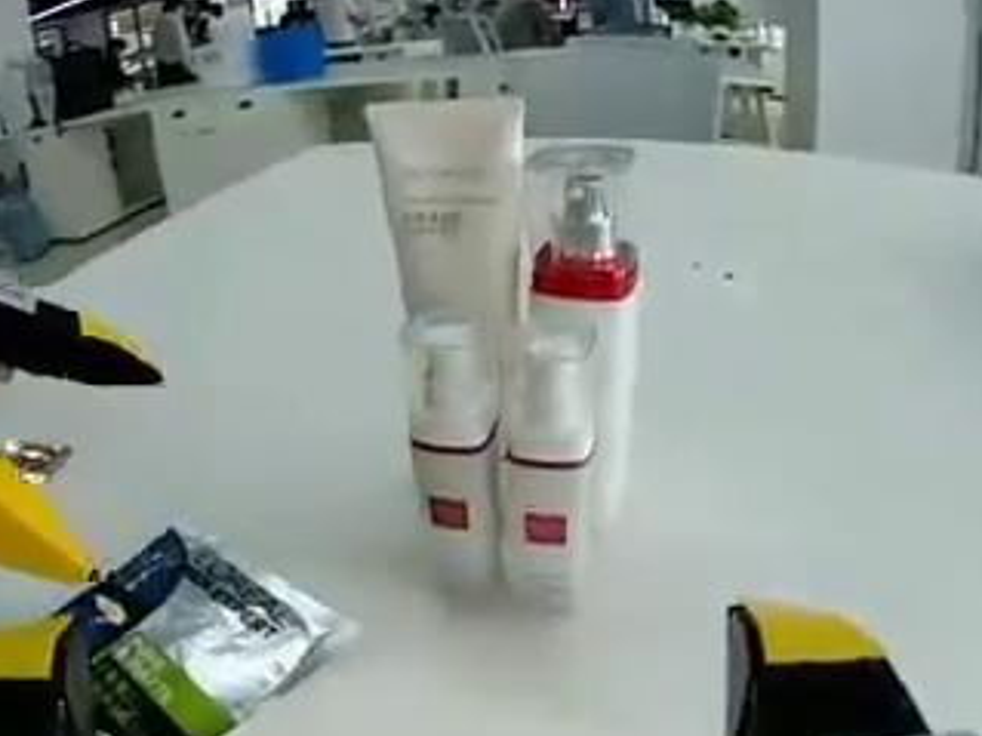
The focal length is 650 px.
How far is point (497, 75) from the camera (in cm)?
233.7
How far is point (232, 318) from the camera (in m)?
0.534
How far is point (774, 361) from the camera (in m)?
0.380
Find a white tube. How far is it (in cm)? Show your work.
Position in the image: (450, 158)
Opposite edges: (389, 220), (521, 220)
Size in pixels = 521 - 389 = 132 px
Physical size: about 5.1 cm
Depth = focal length * physical size / size in pixels = 650 * 5.1 / 132 = 25.1 cm
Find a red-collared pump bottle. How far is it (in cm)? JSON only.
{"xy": [586, 260], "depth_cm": 22.5}
